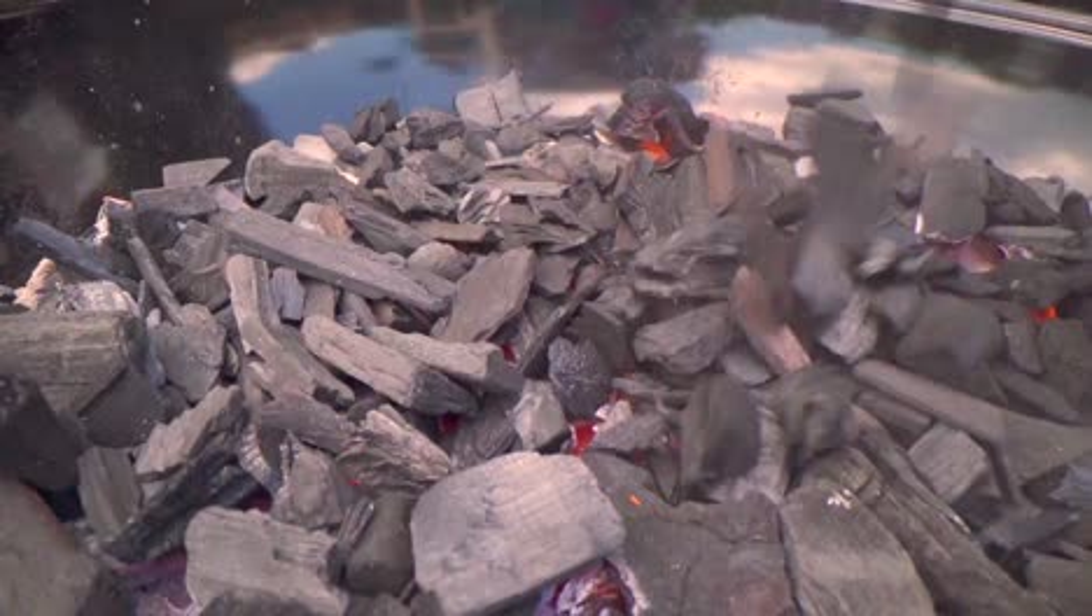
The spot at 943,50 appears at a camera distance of 0.629 m.
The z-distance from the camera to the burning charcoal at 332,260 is 0.526 m.
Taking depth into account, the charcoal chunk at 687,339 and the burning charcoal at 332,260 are 0.172 m apart.
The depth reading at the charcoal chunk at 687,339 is 0.480 m.
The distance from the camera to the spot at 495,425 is 0.471 m.
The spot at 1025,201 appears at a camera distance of 0.568 m.
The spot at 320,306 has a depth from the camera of 0.512 m.
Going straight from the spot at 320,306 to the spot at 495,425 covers 0.104 m.
